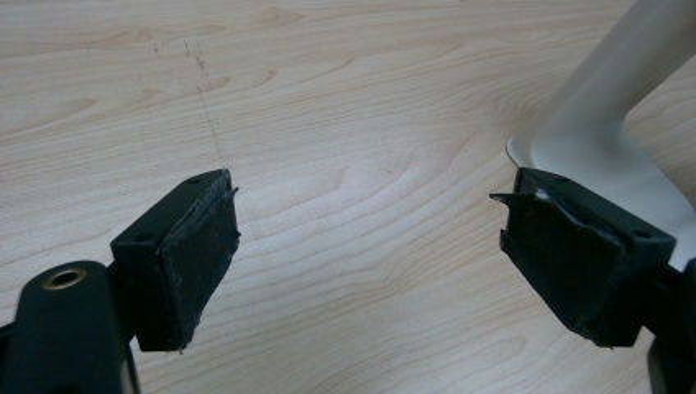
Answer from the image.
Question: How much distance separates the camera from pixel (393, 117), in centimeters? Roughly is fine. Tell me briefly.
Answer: It's 26cm away.

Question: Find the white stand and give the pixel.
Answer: (606, 105)

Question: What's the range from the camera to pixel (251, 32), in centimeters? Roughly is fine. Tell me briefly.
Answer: Estimated at 28cm.

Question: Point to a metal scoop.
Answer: I can't answer that: there isn't a metal scoop in the photo.

